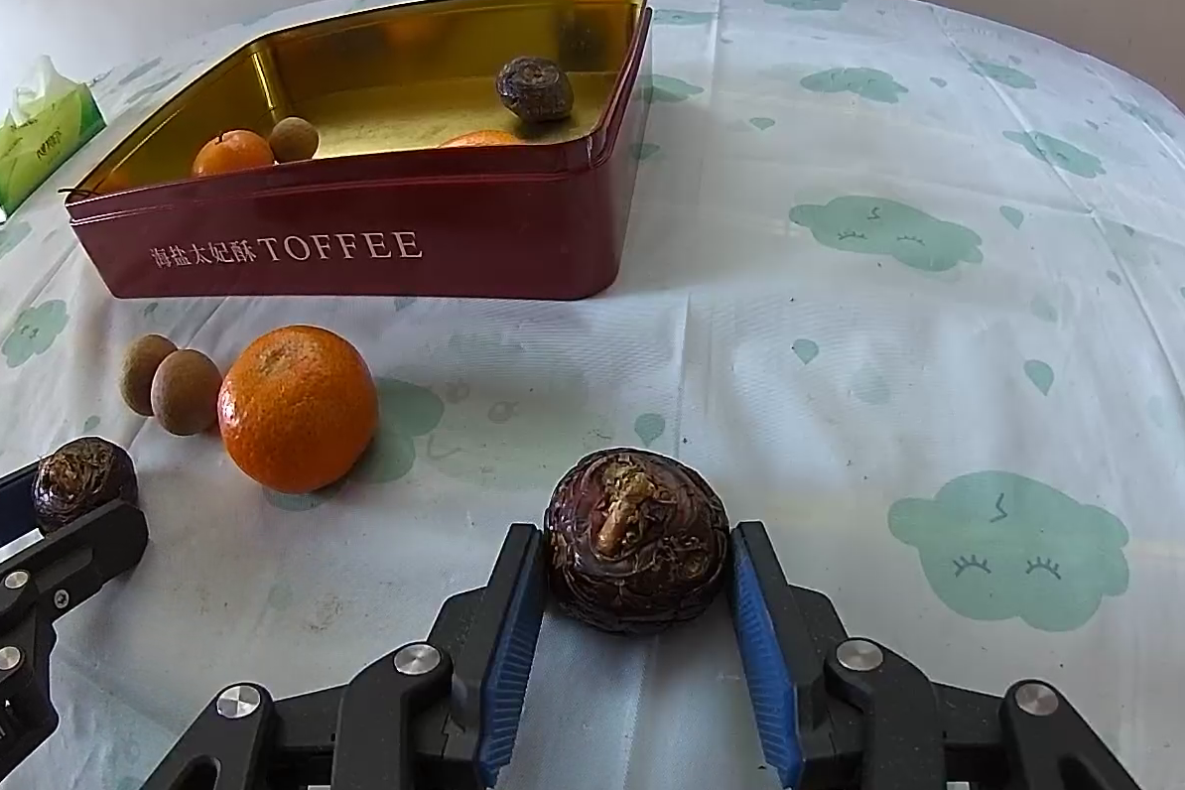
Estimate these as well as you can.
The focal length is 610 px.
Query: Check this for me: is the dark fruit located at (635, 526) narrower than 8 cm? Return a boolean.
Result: True
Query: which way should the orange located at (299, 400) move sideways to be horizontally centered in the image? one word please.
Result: Right
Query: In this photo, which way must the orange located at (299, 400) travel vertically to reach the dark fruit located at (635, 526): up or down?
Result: Down
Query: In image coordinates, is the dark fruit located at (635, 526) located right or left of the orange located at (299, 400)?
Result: Right
